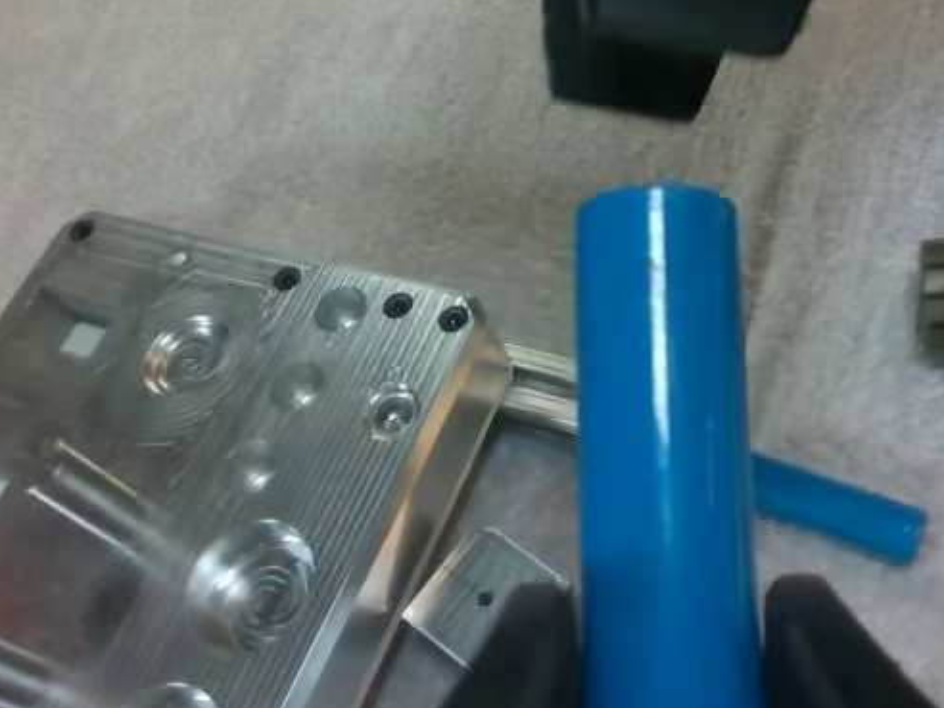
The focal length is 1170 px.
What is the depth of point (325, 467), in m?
0.370
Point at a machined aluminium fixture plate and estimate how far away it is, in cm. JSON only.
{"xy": [233, 434], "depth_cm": 38.3}
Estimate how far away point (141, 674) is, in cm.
34.6
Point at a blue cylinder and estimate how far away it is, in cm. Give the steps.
Pixel: (885, 528)
Edges: (826, 532), (843, 483)
Span in the image = sqrt((843 - 826)^2 + (532 - 483)^2) = 52 px
Physical span ≈ 1.7 cm
Distance = focal length * physical span / span in the image = 1170 * 1.7 / 52 = 38.2 cm
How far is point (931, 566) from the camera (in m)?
0.372
